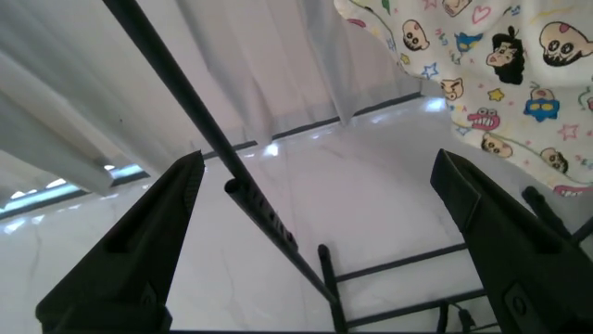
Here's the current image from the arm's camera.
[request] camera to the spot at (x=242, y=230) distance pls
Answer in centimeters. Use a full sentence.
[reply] Looking through the camera, the spot at (x=242, y=230) is about 122.5 cm away.
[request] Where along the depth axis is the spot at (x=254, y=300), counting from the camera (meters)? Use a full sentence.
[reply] The spot at (x=254, y=300) sits 1.050 m from the camera.
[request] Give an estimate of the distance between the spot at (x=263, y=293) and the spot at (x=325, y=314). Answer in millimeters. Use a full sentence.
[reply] The spot at (x=263, y=293) and the spot at (x=325, y=314) sit about 233 mm from each other.
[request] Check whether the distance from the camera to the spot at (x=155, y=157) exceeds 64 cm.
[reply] Yes
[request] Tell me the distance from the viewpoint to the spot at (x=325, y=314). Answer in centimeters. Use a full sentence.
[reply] Seen from the camera, the spot at (x=325, y=314) lies at a depth of 95.4 cm.
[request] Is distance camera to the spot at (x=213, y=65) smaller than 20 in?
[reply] No
